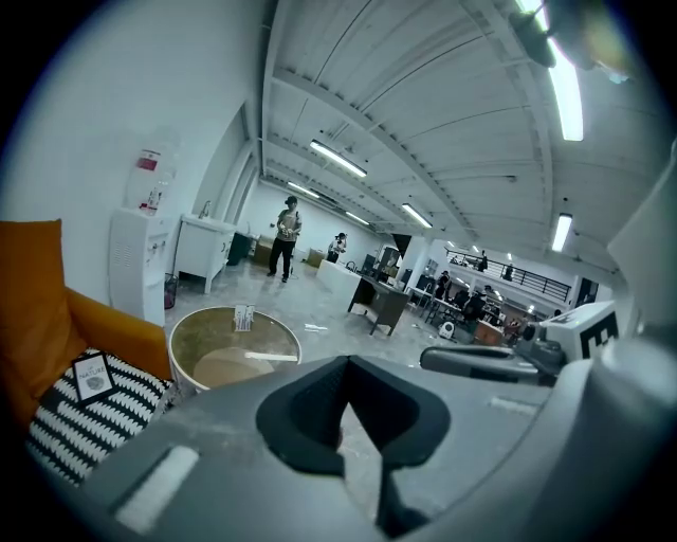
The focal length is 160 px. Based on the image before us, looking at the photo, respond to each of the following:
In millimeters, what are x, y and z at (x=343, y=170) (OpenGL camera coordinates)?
(19, 2512, -3501)

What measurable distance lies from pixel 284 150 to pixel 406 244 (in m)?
4.797

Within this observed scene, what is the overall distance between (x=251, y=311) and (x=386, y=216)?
563.2cm

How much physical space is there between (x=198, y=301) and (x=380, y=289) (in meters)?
2.307

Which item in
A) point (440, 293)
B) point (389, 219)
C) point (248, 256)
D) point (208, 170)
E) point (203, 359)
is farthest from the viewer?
point (389, 219)

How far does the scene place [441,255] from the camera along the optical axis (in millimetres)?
5144

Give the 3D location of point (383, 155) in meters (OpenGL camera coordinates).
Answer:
(0.719, 2.086, -2.378)

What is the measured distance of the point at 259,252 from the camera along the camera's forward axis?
12.008ft

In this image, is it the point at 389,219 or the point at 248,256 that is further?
the point at 389,219

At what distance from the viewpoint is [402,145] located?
1960mm

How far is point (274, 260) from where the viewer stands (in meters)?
3.036

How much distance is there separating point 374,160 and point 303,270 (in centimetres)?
343.3

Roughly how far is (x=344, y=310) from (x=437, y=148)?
2973mm

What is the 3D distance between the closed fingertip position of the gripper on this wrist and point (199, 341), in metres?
0.930

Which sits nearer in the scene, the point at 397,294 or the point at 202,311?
the point at 202,311

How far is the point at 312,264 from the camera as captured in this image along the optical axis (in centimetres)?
552.7

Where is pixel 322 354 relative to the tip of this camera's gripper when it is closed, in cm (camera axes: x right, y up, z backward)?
(-20.3, -71.9, -131.6)

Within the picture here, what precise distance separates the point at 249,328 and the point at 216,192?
9.832 ft

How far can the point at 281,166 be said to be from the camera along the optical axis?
424.4 centimetres

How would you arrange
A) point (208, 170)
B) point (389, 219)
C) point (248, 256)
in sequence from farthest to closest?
point (389, 219), point (248, 256), point (208, 170)

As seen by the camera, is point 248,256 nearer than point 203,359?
No

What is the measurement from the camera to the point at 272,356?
2.325ft

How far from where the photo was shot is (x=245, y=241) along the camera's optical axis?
263.8 centimetres

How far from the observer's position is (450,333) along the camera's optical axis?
3.092 m

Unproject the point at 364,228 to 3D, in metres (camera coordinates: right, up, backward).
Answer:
(0.771, 1.600, -5.446)

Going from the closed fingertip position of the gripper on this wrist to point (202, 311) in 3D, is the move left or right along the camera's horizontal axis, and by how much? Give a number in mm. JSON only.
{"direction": "left", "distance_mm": 737}

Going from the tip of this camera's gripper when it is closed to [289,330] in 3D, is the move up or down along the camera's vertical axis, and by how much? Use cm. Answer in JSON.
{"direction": "down", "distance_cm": 26.1}
